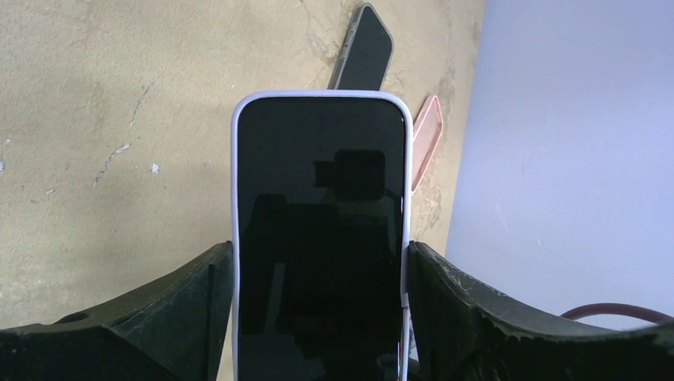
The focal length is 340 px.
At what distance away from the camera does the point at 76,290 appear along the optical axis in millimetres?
188

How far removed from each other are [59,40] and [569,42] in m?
0.766

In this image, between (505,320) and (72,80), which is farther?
(72,80)

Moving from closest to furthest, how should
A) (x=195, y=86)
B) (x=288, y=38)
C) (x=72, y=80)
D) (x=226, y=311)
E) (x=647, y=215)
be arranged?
(x=226, y=311)
(x=72, y=80)
(x=195, y=86)
(x=288, y=38)
(x=647, y=215)

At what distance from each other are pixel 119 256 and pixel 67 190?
49 mm

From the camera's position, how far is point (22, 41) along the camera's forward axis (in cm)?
15.5

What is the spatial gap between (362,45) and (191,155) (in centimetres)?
21.6

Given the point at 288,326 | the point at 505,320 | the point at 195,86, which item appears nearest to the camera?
the point at 505,320

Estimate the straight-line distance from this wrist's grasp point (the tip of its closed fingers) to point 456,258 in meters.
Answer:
0.662

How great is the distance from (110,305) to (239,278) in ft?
0.208

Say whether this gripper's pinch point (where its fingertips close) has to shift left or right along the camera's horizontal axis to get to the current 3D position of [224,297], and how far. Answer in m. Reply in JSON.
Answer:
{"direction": "left", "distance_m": 0.035}

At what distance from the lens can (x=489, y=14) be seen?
28.32 inches

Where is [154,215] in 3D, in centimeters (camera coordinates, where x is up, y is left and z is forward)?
(-1.4, 12.0, 21.7)

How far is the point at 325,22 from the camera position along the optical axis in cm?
31.7

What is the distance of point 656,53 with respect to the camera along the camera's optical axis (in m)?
0.565

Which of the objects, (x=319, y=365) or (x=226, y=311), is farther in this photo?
(x=319, y=365)

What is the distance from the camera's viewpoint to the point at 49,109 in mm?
166

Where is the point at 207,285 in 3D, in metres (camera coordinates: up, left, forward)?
(-0.029, 0.042, 0.107)

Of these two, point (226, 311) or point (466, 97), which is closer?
point (226, 311)

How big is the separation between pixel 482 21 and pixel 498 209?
390 millimetres

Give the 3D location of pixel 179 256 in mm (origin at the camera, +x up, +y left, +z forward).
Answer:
(-44, 113, 236)

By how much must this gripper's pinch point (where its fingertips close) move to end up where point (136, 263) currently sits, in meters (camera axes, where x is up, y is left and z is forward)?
(-0.019, 0.121, 0.064)

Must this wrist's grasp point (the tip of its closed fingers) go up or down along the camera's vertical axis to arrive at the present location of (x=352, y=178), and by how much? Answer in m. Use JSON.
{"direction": "up", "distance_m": 0.032}

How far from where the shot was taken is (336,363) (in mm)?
149

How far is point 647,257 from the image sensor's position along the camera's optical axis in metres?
0.562

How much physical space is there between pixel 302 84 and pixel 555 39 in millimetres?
597

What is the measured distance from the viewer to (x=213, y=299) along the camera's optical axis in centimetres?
11.1
